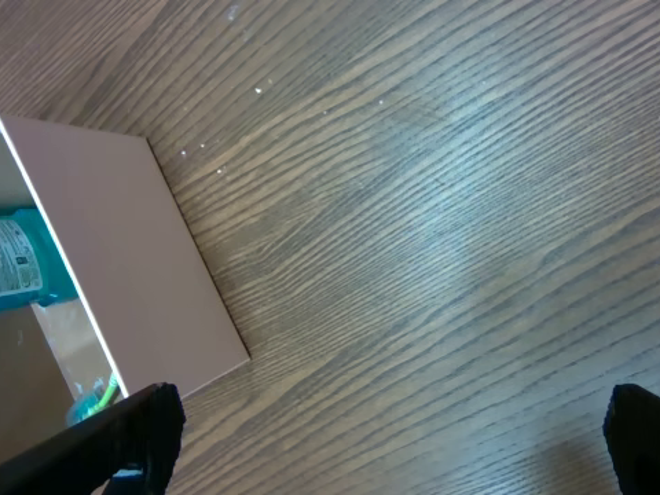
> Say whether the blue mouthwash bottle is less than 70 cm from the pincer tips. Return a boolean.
true
